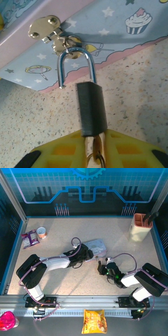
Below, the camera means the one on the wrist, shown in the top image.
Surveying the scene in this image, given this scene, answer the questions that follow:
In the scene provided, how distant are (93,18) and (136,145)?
7.7 centimetres

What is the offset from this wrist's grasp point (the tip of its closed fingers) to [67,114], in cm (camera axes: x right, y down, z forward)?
(-2.4, -0.5, 4.4)

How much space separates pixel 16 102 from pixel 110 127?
0.154 metres

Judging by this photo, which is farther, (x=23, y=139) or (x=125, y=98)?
(x=23, y=139)

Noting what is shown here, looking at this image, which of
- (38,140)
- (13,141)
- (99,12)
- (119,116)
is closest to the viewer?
(99,12)

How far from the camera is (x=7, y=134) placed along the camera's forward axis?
0.188 metres

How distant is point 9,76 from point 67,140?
0.310 ft

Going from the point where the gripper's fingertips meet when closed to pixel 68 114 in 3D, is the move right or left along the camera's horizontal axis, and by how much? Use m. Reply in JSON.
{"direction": "left", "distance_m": 0.023}

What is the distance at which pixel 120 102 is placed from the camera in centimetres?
10.6

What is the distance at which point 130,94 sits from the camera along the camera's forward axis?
0.341ft

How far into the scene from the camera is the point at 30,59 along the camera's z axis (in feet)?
0.383

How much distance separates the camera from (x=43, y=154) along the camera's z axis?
0.062 m

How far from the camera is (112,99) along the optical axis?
0.112m

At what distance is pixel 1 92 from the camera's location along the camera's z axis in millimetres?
249

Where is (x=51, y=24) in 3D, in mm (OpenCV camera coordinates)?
(-19, -36, 84)

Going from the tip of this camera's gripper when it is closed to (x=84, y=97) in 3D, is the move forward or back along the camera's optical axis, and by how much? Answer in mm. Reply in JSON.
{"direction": "back", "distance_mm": 18}

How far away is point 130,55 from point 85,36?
0.144 ft

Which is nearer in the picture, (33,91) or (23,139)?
(23,139)

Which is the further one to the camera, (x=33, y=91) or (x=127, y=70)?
(x=33, y=91)

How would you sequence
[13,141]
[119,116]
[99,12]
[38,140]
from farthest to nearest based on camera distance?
[13,141] > [38,140] > [119,116] > [99,12]

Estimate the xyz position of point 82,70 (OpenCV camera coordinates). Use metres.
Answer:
(-0.002, -0.013, 0.134)

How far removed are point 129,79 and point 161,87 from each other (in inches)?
0.98

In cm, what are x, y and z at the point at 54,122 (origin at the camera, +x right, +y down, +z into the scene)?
(-3.0, 4.0, 14.3)

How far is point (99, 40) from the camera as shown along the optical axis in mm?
101

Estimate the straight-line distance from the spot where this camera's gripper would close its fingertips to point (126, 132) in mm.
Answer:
23

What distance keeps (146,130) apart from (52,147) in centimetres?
6.0

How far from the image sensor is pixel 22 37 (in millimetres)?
93
